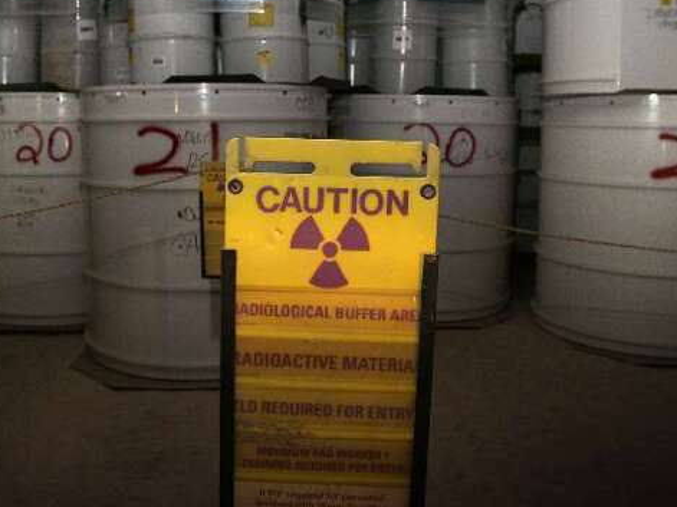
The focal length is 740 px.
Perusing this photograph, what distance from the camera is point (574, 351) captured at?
4.19 metres

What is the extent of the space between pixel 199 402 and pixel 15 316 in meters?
1.60

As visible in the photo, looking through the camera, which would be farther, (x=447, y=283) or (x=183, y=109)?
(x=447, y=283)

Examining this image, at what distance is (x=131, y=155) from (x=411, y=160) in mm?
2025

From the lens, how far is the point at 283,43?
12.0ft

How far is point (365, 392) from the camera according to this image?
1.73m

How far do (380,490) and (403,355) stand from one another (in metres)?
0.32

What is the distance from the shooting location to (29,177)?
4.12 meters

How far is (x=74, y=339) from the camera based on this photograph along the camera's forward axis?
4152 mm

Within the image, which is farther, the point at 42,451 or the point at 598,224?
the point at 598,224

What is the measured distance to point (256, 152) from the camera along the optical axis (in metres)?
1.68

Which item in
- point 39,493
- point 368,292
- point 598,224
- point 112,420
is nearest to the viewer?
point 368,292

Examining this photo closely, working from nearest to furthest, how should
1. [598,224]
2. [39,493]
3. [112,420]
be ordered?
[39,493], [112,420], [598,224]

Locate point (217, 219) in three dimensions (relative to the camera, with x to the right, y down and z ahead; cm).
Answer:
(-46, -13, 278)

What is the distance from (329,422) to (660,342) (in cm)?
286

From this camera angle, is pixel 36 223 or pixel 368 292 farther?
pixel 36 223

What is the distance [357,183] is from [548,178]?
10.0 feet

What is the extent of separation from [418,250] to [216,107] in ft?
6.29

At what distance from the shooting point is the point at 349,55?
498 centimetres

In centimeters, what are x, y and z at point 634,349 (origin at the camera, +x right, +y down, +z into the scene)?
(156, 50, 409)

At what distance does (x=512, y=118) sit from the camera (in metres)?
4.71

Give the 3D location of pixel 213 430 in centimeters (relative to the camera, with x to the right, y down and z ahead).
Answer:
(-50, 70, 300)

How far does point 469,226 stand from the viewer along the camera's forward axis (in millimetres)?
4563
